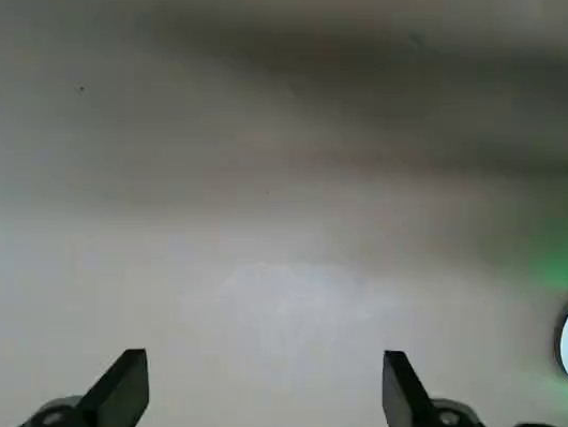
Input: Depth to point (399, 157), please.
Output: 0.52 meters
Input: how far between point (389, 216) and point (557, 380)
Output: 0.36 meters
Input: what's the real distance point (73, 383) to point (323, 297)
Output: 0.30 meters
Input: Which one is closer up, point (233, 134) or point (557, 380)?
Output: point (233, 134)
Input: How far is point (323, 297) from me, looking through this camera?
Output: 0.51 meters
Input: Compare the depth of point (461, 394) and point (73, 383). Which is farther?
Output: point (461, 394)
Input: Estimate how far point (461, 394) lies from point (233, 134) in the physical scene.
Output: 0.46 meters
